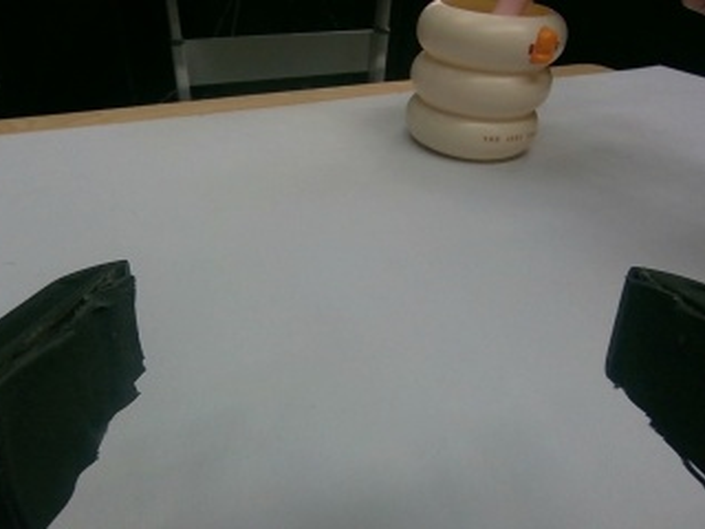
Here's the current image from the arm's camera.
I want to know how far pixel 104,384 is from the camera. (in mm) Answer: 73
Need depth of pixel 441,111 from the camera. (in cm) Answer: 35.1
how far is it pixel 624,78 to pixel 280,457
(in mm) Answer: 617
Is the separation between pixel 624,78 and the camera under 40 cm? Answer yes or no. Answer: no
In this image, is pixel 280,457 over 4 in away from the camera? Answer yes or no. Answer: yes
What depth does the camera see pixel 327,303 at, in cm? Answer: 22.7
